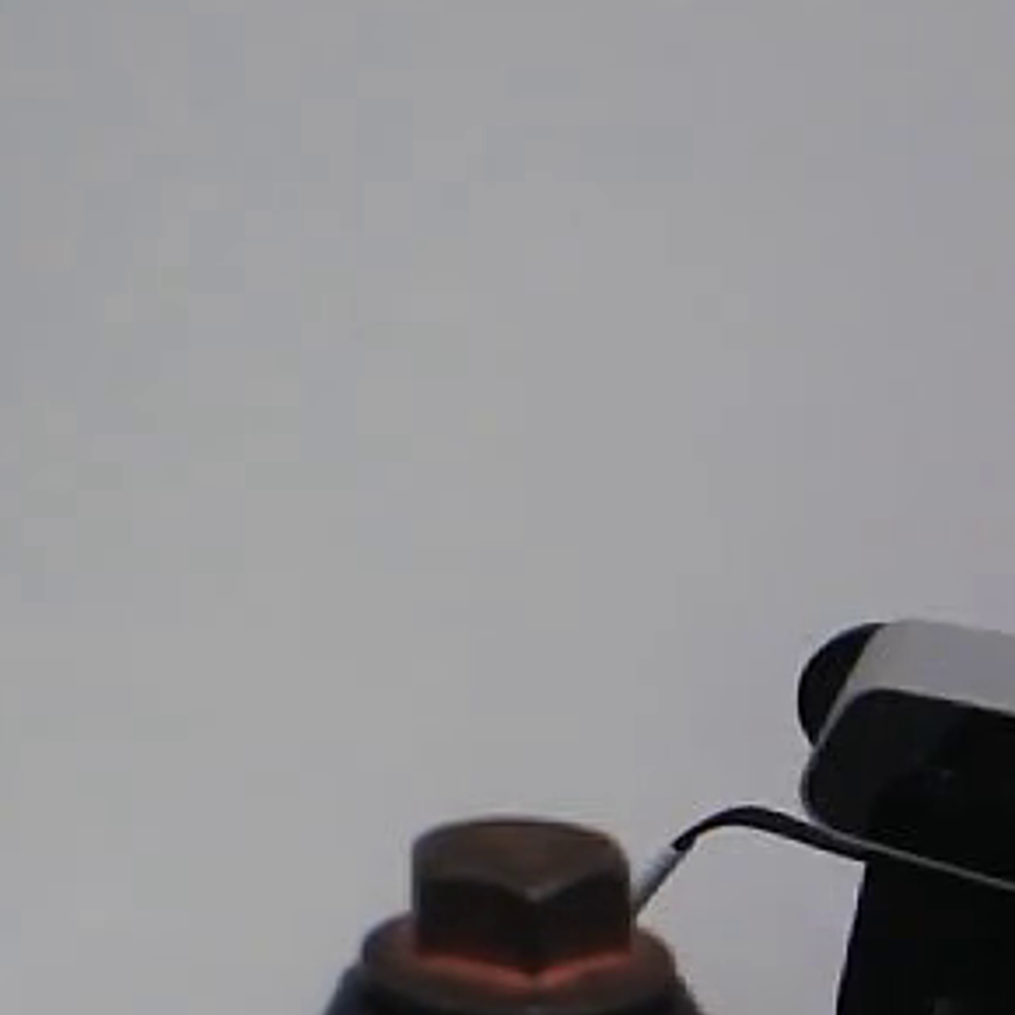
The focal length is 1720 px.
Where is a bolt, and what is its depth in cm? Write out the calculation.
Position in the image: (526, 897)
Endpoints: (414, 897), (628, 897)
Span in the image = 628 - 414 = 214 px
True span ≈ 1.3 cm
Distance from the camera = focal length * true span / span in the image = 1720 * 1.3 / 214 = 10.4 cm
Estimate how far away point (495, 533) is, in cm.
57.0
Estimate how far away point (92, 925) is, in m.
0.650
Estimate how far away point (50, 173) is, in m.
0.566
